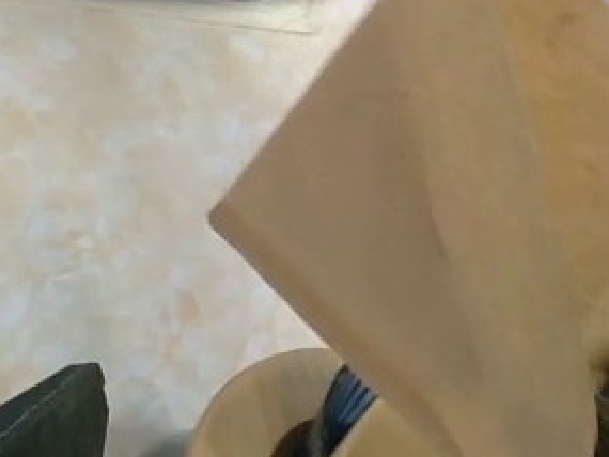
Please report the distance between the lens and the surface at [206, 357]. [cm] I'd say 48 centimeters.
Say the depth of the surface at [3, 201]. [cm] 45 centimeters.
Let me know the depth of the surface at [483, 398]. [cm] Roughly 10 centimeters.
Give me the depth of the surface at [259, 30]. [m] Roughly 0.58 meters.
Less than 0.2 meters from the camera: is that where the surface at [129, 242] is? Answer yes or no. no
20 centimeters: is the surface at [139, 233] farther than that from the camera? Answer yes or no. yes
